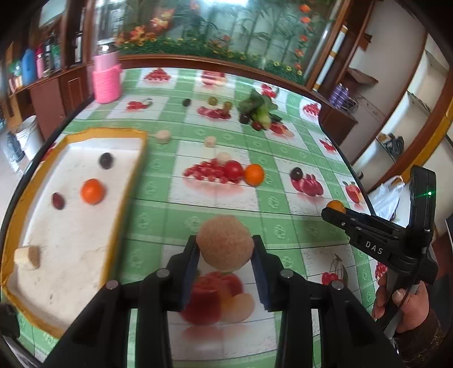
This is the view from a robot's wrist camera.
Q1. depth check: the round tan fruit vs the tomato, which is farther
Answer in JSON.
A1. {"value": "tomato"}

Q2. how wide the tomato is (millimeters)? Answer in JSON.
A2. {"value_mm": 30}

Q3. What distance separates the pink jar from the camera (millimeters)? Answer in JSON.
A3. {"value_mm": 281}

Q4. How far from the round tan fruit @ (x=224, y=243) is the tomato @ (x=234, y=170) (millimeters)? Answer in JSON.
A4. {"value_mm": 176}

